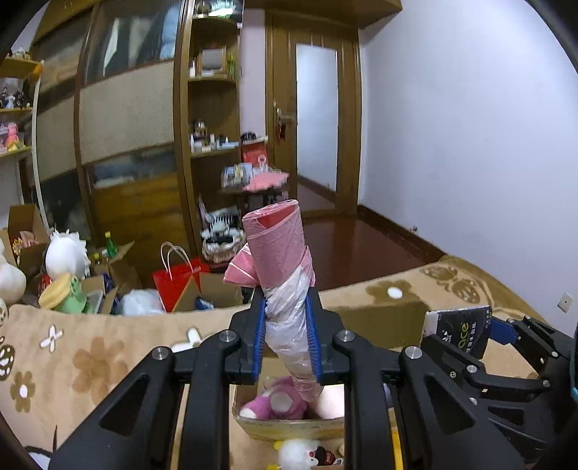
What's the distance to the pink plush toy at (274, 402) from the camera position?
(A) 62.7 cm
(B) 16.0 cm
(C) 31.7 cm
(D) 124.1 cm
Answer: B
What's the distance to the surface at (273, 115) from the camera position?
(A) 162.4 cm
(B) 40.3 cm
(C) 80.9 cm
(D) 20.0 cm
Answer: A
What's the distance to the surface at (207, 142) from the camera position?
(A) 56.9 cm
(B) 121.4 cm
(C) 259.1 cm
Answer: B
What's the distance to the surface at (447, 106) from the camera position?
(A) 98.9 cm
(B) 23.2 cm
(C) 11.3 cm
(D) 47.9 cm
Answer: A
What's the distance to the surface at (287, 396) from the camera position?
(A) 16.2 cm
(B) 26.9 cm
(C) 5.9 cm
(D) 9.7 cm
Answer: A
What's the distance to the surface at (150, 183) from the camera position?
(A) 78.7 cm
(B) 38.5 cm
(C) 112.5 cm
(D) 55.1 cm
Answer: C
